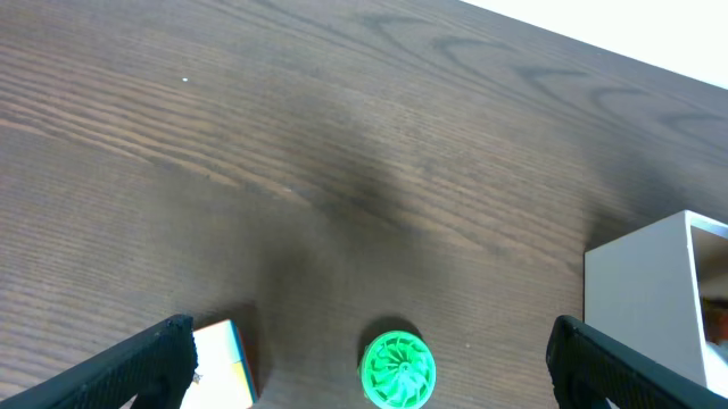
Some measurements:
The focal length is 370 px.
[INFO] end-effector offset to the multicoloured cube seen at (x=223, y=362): Left 8 centimetres, then down 10 centimetres, then forward 8 centimetres
